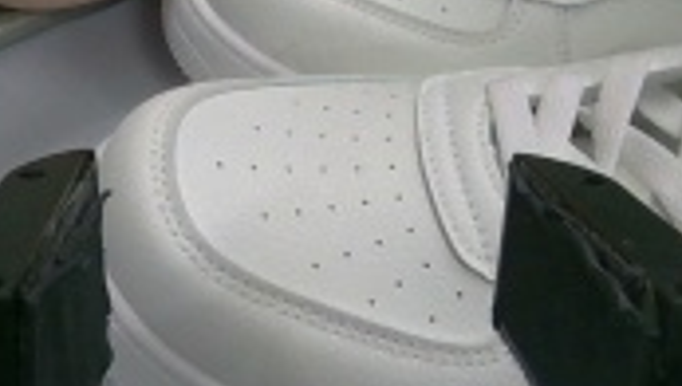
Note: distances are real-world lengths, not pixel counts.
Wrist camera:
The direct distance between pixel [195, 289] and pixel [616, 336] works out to 10 cm.
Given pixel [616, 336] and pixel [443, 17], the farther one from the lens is pixel [443, 17].
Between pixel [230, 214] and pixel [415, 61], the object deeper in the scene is pixel [415, 61].
